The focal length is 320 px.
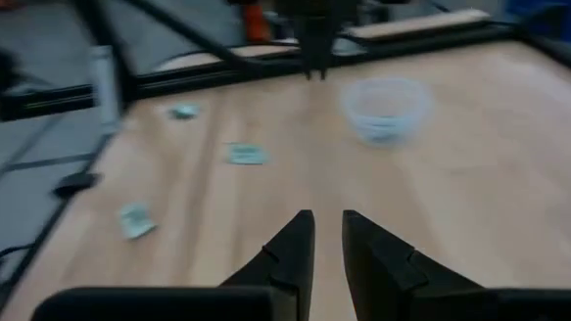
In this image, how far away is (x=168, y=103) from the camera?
583 millimetres

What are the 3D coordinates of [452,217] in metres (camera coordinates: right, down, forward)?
(0.162, 0.056, 0.300)

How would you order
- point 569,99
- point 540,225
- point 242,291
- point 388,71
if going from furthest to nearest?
point 388,71 → point 569,99 → point 540,225 → point 242,291

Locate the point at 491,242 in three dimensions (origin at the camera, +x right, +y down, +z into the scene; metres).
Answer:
(0.185, 0.073, 0.274)

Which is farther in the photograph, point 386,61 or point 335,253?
point 386,61

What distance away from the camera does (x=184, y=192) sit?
1.286ft

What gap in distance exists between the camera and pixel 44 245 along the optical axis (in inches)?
14.25

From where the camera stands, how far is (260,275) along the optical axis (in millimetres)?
62

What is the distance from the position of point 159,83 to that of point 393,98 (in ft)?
1.43

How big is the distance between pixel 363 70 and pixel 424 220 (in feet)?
1.10

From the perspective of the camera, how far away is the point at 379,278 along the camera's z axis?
69 millimetres

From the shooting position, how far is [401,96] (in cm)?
41.1

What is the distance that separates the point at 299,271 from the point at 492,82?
527 millimetres

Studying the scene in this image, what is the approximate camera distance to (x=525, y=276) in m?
0.25

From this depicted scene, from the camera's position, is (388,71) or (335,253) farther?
(388,71)

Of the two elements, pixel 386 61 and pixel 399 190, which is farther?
pixel 386 61

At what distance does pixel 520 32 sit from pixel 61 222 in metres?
0.77

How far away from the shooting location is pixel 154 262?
319 mm

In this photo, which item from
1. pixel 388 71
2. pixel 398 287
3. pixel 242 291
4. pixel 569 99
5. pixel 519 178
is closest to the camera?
pixel 242 291

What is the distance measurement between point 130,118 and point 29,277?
301 mm

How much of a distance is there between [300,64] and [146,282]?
0.43 meters

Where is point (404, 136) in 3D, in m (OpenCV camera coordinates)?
(0.147, -0.030, 0.387)

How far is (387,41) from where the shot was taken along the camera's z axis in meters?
0.59
